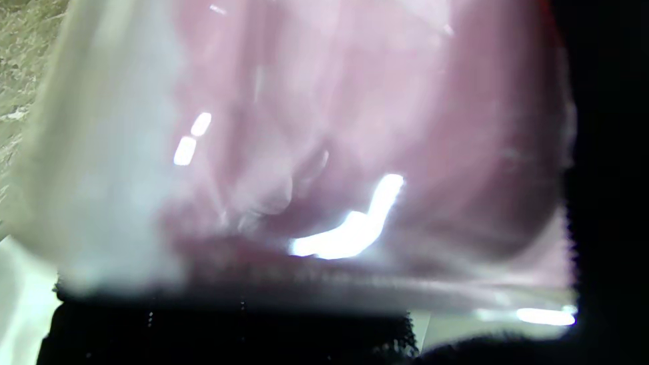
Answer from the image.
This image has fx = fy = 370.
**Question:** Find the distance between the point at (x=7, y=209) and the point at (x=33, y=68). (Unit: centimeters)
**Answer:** 25.5 centimeters

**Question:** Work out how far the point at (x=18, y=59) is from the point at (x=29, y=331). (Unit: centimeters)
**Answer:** 40.6 centimeters

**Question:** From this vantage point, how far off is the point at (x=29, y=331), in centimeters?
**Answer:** 45.1 centimeters

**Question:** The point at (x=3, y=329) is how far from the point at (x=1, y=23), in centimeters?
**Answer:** 43.9 centimeters

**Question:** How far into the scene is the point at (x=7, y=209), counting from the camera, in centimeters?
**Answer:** 39.9 centimeters

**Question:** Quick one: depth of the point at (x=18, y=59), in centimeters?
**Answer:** 22.0 centimeters

